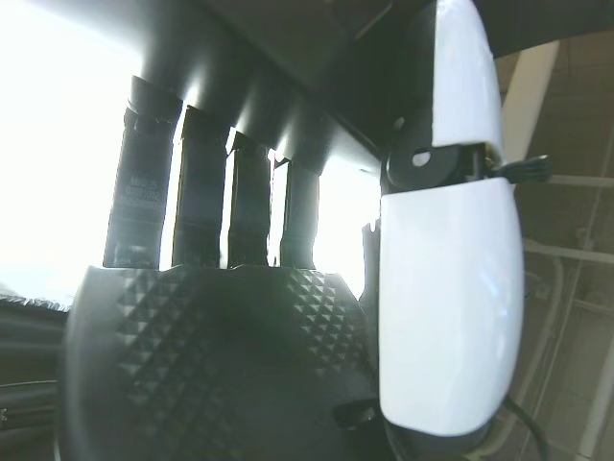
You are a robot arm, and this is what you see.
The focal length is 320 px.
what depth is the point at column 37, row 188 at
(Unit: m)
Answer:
0.268 meters.
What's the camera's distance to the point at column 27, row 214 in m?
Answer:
Roughly 0.271 meters from the viewpoint.
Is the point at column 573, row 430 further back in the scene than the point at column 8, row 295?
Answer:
yes
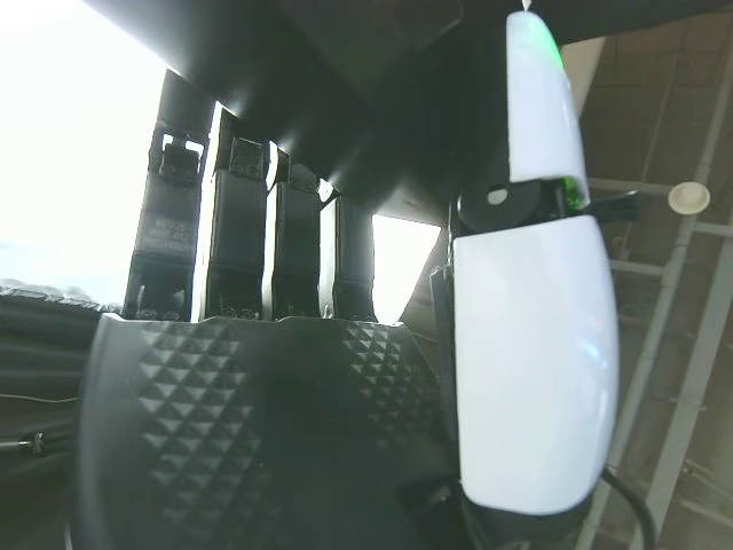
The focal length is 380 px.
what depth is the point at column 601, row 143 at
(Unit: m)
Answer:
2.415 meters.
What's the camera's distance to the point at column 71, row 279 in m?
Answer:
Roughly 0.321 meters from the viewpoint.
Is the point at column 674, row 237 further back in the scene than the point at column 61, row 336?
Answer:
yes
